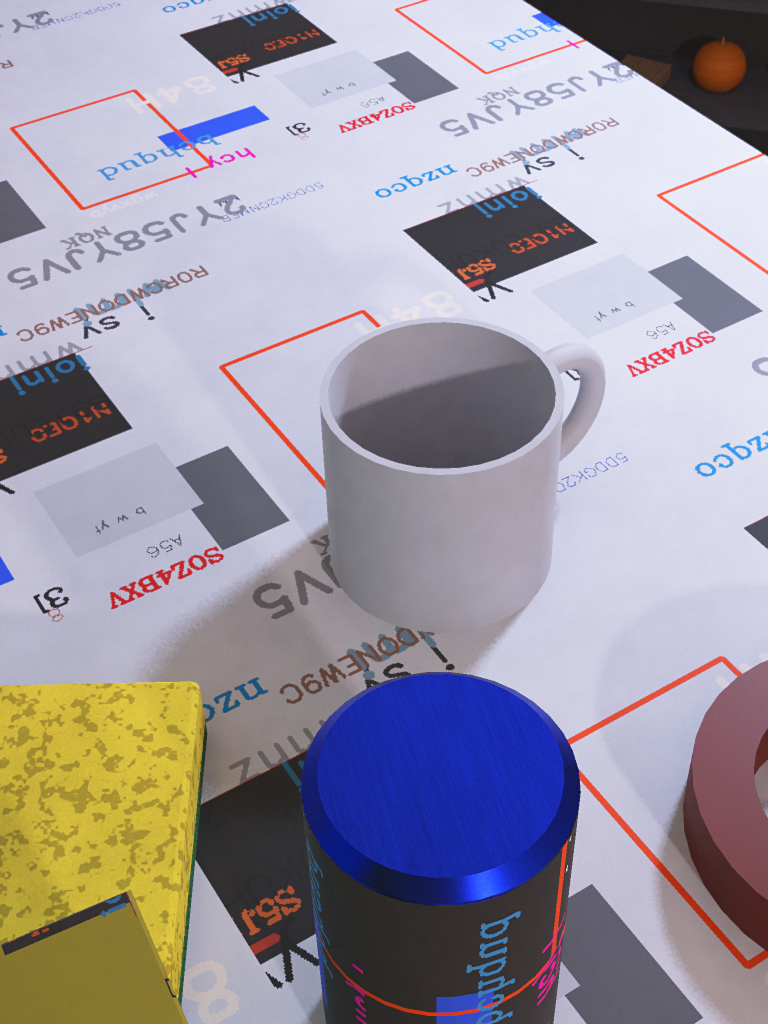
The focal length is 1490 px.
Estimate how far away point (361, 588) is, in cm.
54.2
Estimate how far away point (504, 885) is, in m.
0.331
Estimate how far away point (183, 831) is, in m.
0.453
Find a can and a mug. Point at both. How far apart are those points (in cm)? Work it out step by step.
Can: at (440, 853), depth ≈ 33.3 cm
Mug: at (442, 418), depth ≈ 57.7 cm
Gap in the image plane ≈ 11.3 cm
Depth gap = 57.7 - 33.3 = 24.4 cm
Distance = √(gap in the image plane² + depth gap²) = √(11.3² + 24.4²) = 26.9 cm
